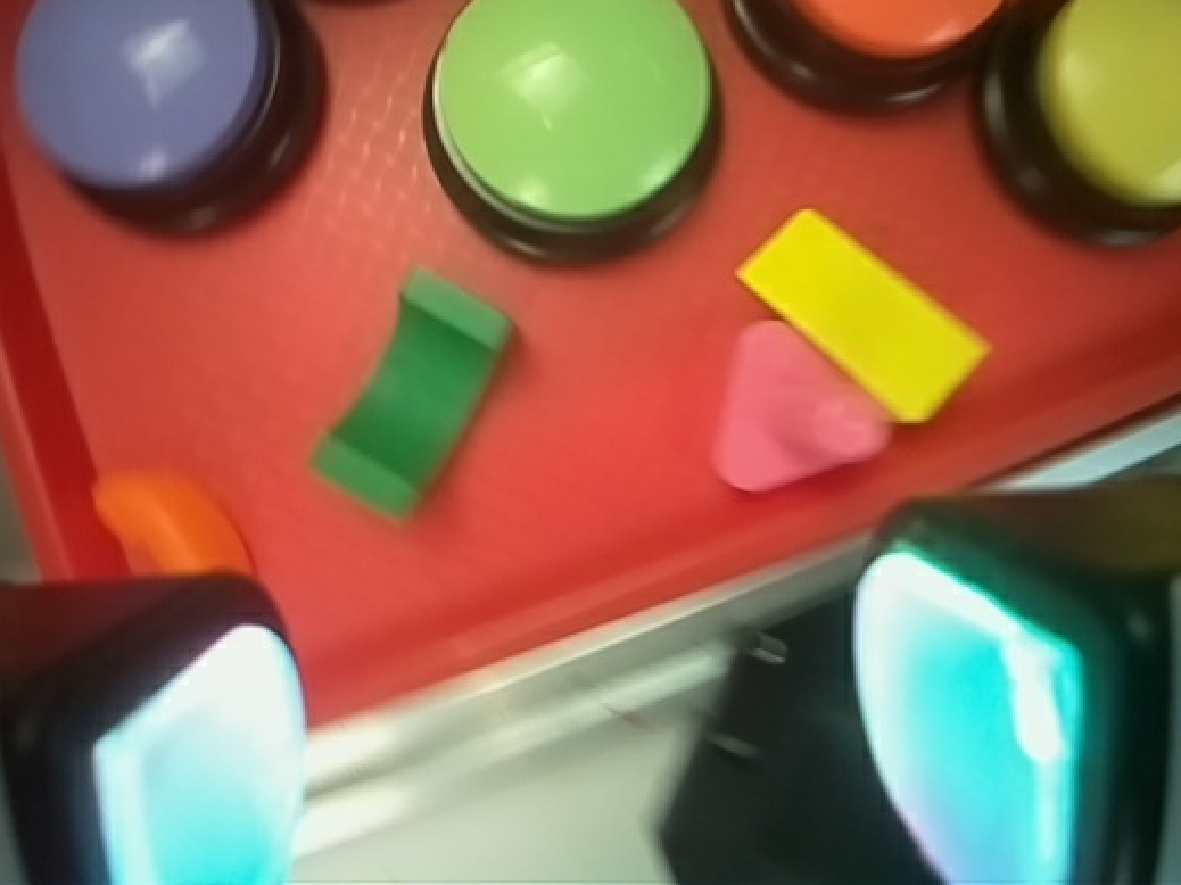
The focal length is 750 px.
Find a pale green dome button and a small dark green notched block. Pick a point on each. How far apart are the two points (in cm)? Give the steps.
Pale green dome button: at (572, 94), depth ≈ 21.1 cm
Small dark green notched block: at (415, 392), depth ≈ 22.4 cm
Offset across the image ≈ 9.7 cm
Depth offset = 22.4 − 21.1 = 1.3 cm
Total distance = √(offset across the image² + depth offset²) = √(9.7² + 1.3²) = 9.8 cm
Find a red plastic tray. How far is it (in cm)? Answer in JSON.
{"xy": [581, 453], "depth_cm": 23.4}
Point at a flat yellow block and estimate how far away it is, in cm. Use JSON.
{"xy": [861, 315], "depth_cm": 22.1}
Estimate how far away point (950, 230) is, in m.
0.244
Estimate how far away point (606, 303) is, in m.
0.237
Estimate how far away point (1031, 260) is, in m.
0.245
